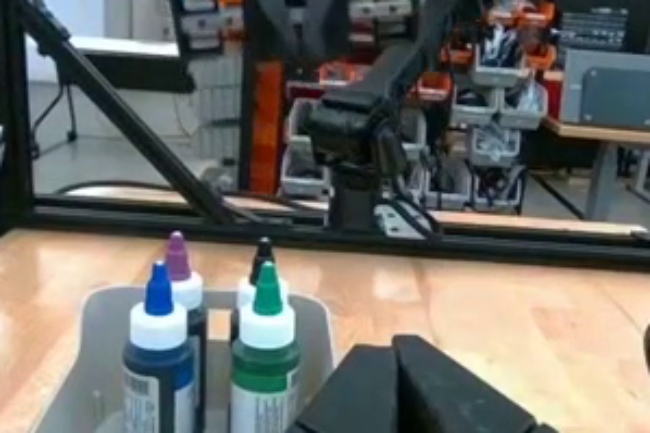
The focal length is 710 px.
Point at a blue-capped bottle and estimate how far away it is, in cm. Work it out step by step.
Pixel: (157, 357)
Opposite edges: (125, 376), (192, 376)
Size in the image = 192 − 125 = 67 px
Actual size ≈ 3.2 cm
Depth = focal length × actual size / size in the image = 710 × 3.2 / 67 = 33.9 cm
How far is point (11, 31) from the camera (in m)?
0.677
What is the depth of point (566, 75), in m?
2.183
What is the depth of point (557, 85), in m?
2.259
